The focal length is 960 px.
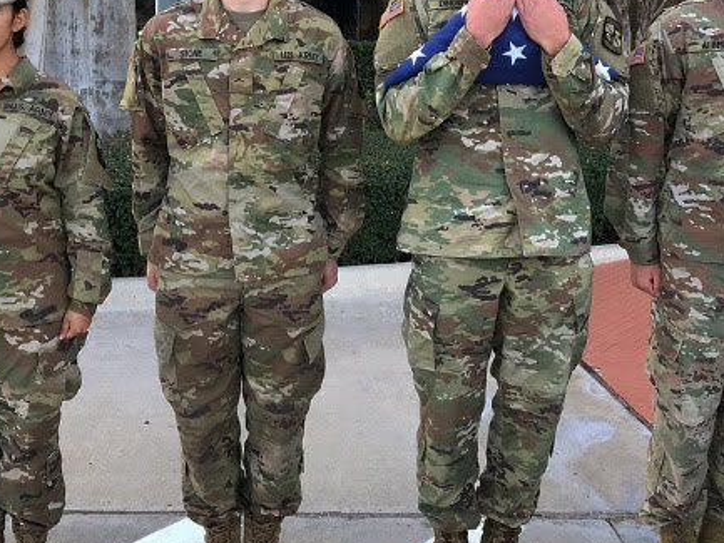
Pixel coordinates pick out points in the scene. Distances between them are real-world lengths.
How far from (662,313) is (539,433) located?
20.8 inches

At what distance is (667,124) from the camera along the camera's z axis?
284 centimetres

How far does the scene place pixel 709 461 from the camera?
299cm

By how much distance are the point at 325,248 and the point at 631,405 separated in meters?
2.08

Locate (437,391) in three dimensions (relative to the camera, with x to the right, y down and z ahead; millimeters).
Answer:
(216, 342, 2795)

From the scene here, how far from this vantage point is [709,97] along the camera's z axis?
9.00 ft

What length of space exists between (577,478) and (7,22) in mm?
2531

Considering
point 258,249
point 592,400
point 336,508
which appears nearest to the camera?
point 258,249

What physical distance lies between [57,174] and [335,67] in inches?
33.2

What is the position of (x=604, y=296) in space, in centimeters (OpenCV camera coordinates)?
(145, 15, 580)

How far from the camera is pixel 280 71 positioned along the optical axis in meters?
2.69

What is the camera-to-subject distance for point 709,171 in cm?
278

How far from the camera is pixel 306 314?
9.12ft

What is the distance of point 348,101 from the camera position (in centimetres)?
284

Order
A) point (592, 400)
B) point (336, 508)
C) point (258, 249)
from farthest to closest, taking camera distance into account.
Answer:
point (592, 400)
point (336, 508)
point (258, 249)

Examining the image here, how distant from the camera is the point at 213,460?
2.86 metres

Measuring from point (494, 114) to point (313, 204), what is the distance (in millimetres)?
586

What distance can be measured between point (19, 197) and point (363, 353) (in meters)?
2.56

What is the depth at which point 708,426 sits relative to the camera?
2880 millimetres

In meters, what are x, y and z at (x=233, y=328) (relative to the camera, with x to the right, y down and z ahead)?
(-0.37, 0.16, 2.77)

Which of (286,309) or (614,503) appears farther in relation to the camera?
(614,503)

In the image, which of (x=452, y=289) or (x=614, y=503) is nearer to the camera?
(x=452, y=289)

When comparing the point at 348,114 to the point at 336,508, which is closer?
the point at 348,114
